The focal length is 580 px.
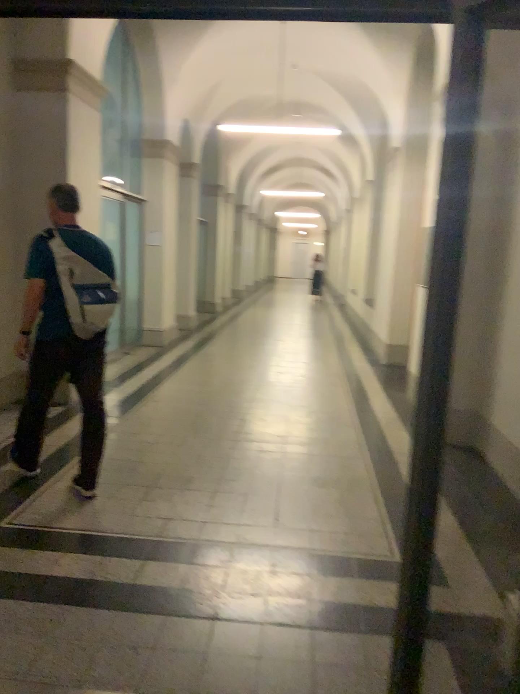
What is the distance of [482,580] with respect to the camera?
260 cm

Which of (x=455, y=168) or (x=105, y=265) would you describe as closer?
(x=455, y=168)

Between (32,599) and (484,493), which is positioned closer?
(32,599)

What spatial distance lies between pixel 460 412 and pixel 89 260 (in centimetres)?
312

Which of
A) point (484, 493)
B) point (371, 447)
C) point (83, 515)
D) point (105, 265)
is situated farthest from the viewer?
point (371, 447)

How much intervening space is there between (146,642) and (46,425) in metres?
2.74

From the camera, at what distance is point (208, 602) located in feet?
7.98

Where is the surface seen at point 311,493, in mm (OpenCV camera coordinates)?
(325, 951, 3557)

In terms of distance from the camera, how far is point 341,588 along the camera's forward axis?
2.58 metres

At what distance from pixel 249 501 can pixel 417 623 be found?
173 cm

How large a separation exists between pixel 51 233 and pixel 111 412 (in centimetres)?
205

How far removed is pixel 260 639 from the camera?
7.26 feet

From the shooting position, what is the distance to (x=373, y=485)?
373 cm

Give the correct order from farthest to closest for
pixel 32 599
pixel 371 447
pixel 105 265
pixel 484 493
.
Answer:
pixel 371 447 → pixel 484 493 → pixel 105 265 → pixel 32 599

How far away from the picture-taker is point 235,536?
2982 millimetres

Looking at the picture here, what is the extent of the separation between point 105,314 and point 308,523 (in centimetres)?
168

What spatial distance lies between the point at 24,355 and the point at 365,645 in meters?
2.39

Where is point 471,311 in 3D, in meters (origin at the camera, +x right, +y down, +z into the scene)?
(1.70, -0.22, 4.61)

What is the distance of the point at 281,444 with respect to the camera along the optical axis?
4422 mm

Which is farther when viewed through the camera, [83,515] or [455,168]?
[83,515]

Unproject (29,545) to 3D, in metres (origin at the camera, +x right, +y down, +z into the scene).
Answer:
(-1.12, 1.00, 2.81)

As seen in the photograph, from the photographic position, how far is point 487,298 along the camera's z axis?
4.46m

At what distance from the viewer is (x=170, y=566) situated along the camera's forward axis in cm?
268
